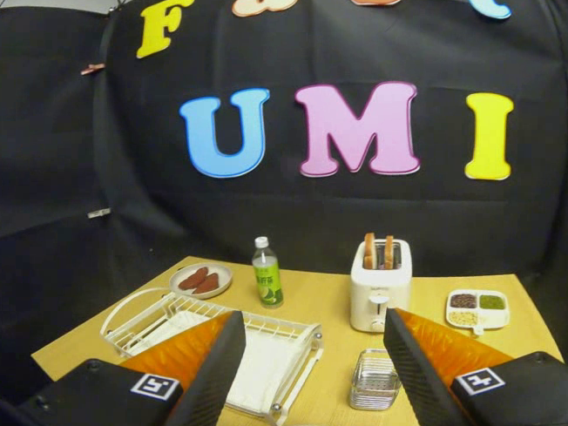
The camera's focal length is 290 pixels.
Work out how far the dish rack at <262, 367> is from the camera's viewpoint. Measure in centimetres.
47.2 centimetres.
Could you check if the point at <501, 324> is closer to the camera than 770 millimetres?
Yep.
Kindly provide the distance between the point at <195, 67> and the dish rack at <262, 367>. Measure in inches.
38.8 inches.
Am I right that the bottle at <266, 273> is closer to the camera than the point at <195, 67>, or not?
Yep.
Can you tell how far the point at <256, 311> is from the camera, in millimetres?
665 millimetres.
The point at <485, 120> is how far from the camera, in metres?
0.632 metres.
